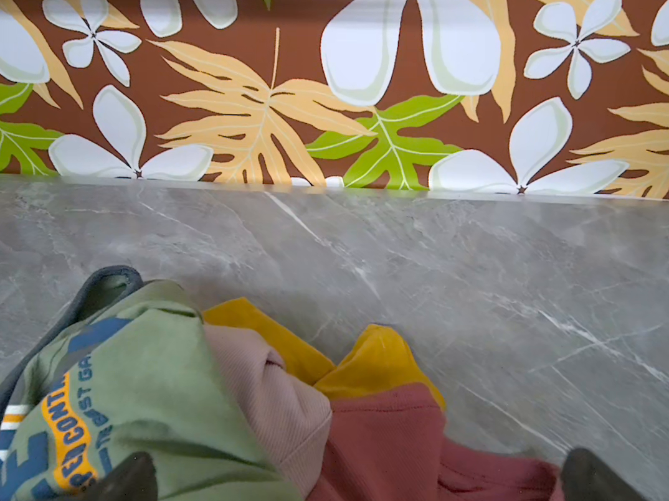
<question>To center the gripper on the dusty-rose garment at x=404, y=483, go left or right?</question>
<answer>Right</answer>
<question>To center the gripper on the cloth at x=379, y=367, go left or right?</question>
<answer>Right</answer>
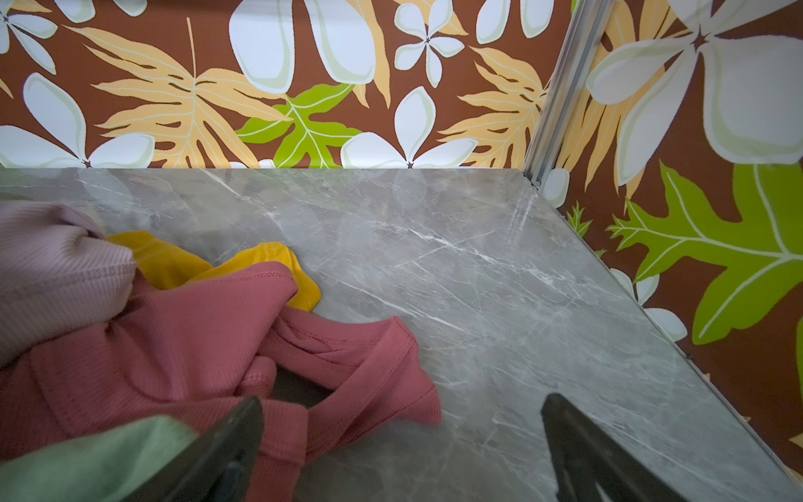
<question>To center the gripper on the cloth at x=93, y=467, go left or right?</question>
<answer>Left</answer>
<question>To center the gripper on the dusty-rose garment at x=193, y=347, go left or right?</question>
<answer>Left</answer>
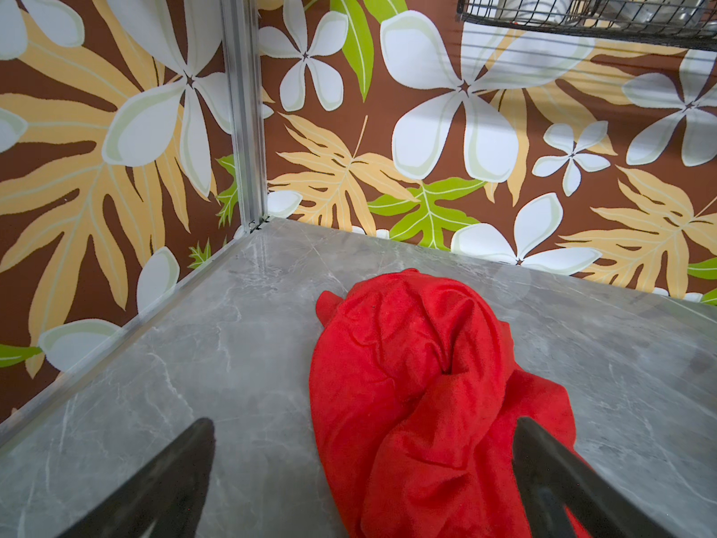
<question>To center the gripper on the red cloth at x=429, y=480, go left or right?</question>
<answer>Right</answer>
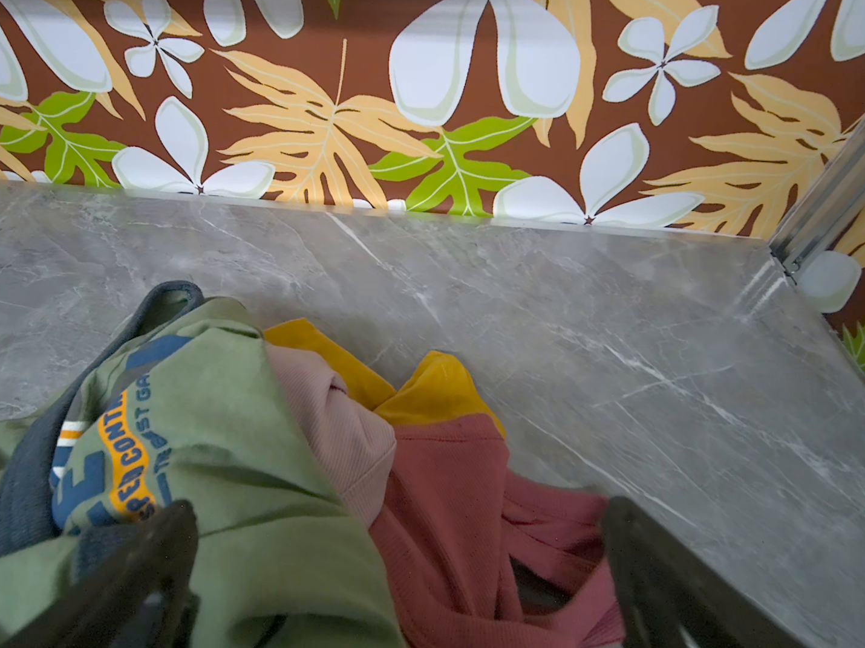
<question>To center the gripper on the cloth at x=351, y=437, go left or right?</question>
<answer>Left</answer>
